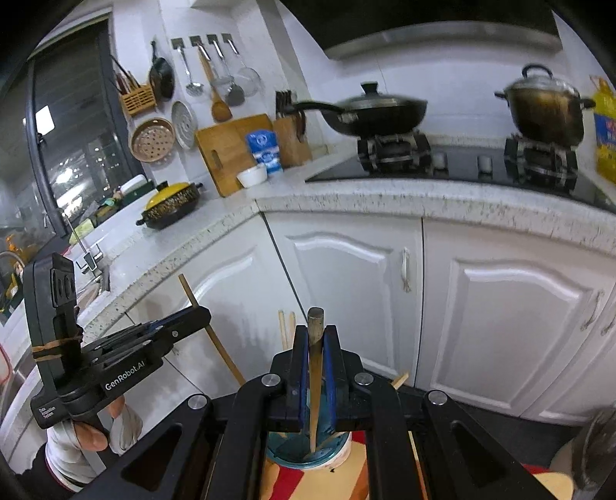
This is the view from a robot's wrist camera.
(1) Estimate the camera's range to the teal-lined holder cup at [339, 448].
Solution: About 20.6 centimeters.
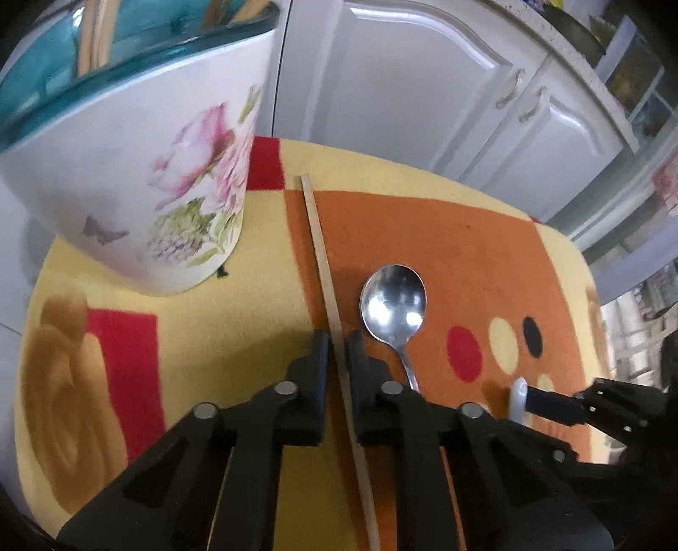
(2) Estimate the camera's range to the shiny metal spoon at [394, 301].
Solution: About 12.5 centimeters.
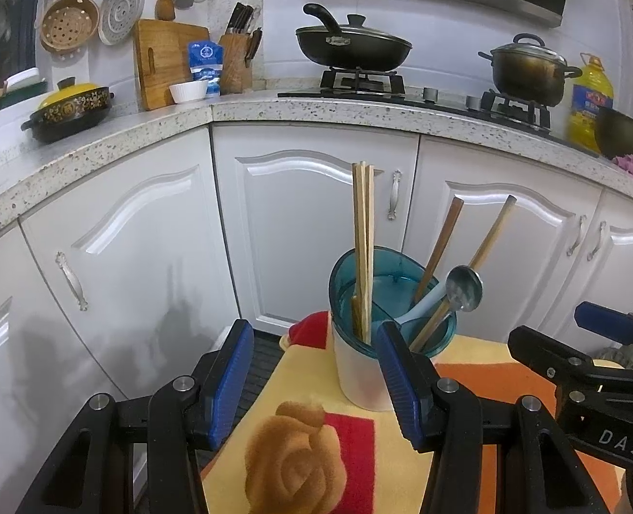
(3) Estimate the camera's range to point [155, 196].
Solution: About 48.7 centimeters.
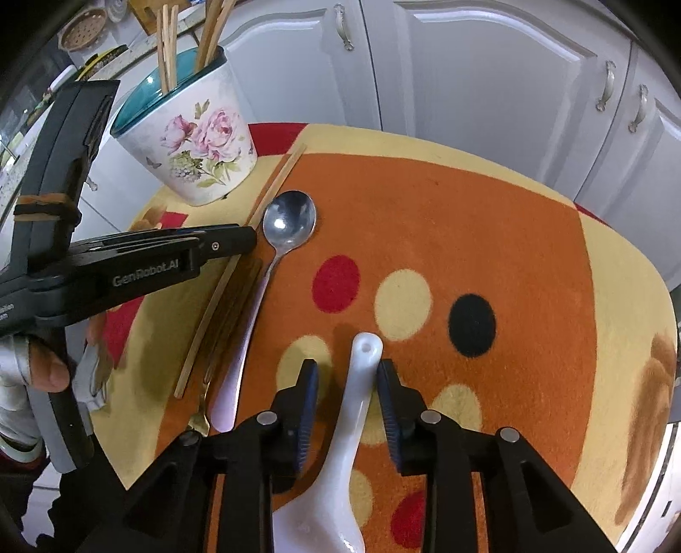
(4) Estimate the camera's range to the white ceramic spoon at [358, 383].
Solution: About 11.6 centimeters.
